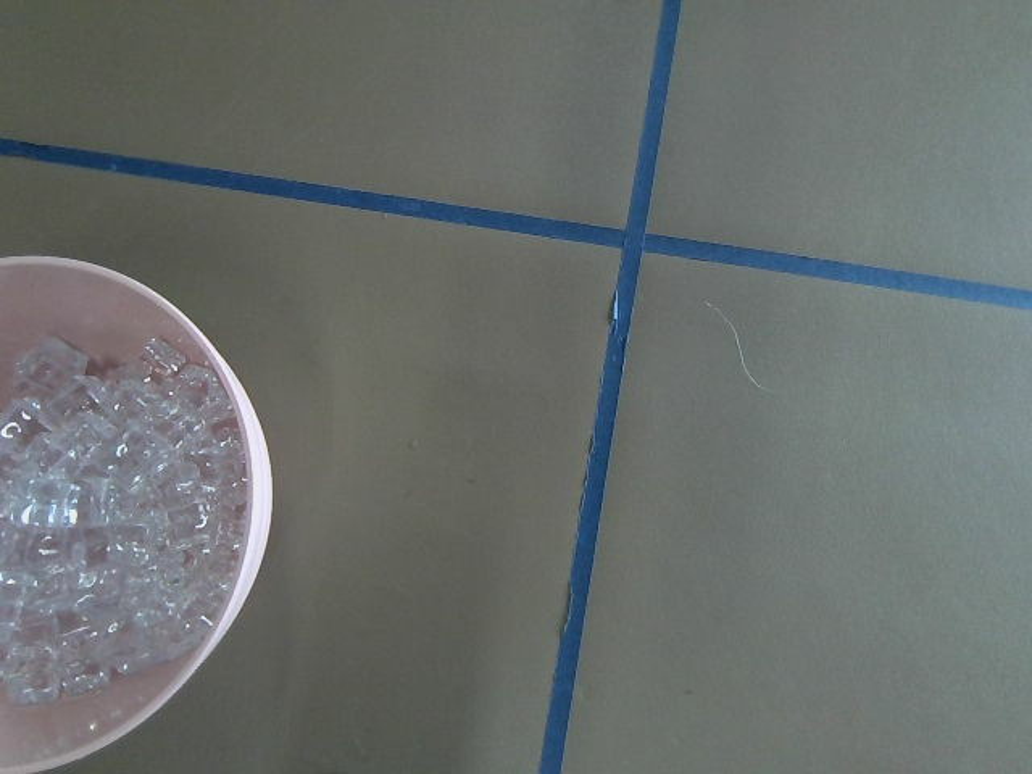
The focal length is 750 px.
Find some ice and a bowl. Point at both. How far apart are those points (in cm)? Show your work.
Ice: at (123, 471), depth ≈ 34.2 cm
Bowl: at (87, 305), depth ≈ 33.5 cm
Offset across the image ≈ 7.6 cm
Depth offset = 34.2 - 33.5 = 0.7 cm
Straight-line distance = √(offset across the image² + depth offset²) = √(7.6² + 0.7²) = 7.6 cm
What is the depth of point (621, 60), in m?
0.411
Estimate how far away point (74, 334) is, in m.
0.353
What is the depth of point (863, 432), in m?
0.378
